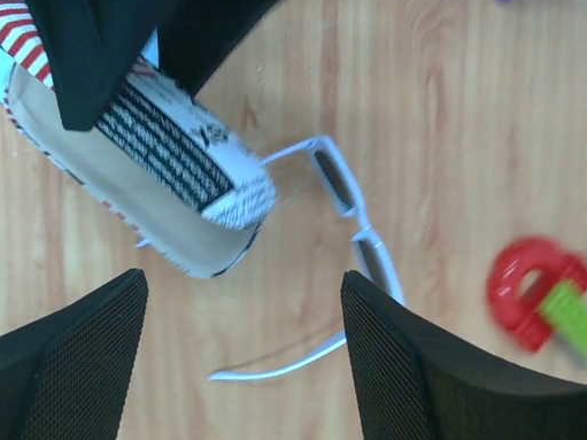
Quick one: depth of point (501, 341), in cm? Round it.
46 centimetres

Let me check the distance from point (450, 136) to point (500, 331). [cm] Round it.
18 centimetres

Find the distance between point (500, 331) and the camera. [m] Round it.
0.46 metres

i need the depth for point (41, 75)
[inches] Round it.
7 inches

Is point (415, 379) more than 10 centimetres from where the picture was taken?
no

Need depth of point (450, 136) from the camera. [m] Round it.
0.43 metres

